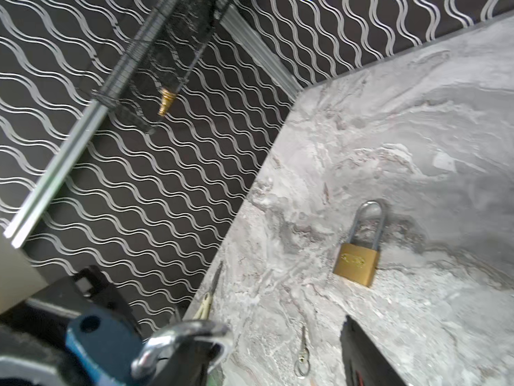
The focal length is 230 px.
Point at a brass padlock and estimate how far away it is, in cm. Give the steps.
Position in the image: (356, 263)
Endpoints: (350, 280), (378, 200)
Size in the image = sqrt((378 - 350)^2 + (280 - 200)^2) = 85 px
True size: about 11.4 cm
Distance from the camera = focal length * true size / size in the image = 230 * 11.4 / 85 = 30.8 cm
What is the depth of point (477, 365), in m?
0.200
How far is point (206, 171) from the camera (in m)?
0.665
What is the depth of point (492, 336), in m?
0.202
